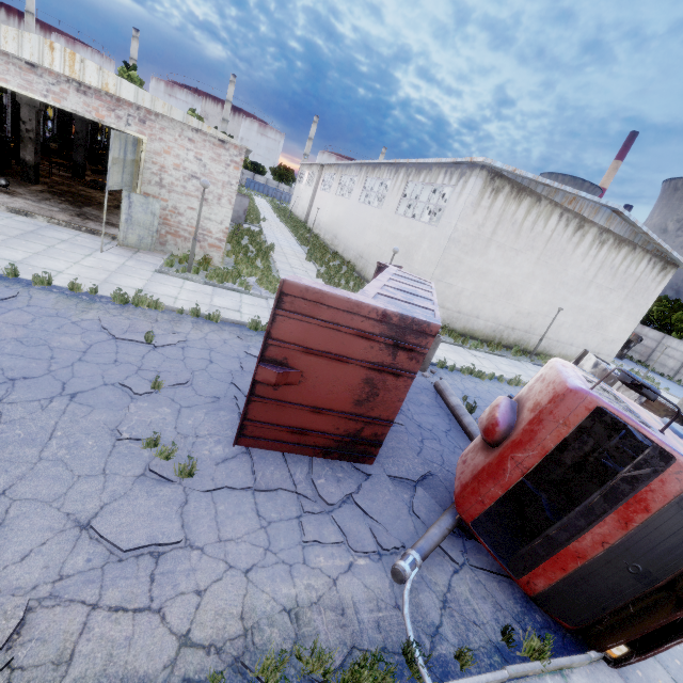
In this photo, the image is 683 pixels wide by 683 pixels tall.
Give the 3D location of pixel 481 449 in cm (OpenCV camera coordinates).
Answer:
(247, 191, 602)

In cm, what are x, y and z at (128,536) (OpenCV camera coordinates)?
(-251, 229, 402)

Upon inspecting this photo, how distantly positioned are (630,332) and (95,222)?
1238 inches

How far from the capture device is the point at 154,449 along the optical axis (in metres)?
5.34

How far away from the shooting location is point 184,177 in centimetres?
1360

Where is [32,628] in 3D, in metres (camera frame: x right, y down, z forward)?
(-2.83, 2.62, 3.13)

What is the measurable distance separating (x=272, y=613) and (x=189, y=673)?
0.94 m

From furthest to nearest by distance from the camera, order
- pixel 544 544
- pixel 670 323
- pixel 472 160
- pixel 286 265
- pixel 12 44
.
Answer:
pixel 670 323
pixel 286 265
pixel 472 160
pixel 12 44
pixel 544 544

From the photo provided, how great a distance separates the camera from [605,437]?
17.8 ft

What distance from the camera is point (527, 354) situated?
2047cm

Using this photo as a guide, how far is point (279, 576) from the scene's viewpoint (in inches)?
168

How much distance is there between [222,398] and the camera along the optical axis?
6.98 m

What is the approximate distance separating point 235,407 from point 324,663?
14.3 feet

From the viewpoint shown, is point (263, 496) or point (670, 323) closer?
point (263, 496)

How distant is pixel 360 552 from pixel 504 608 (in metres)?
2.24

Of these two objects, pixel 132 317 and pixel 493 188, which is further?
pixel 493 188

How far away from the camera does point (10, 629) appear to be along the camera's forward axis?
9.87ft

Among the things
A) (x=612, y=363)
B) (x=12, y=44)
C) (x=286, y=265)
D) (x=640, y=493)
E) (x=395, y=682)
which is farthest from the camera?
(x=612, y=363)

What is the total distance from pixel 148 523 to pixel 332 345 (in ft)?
11.1

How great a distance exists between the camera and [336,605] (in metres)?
4.20

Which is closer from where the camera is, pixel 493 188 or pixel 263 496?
pixel 263 496

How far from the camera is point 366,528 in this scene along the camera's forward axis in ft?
17.5

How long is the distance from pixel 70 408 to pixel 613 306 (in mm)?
26924
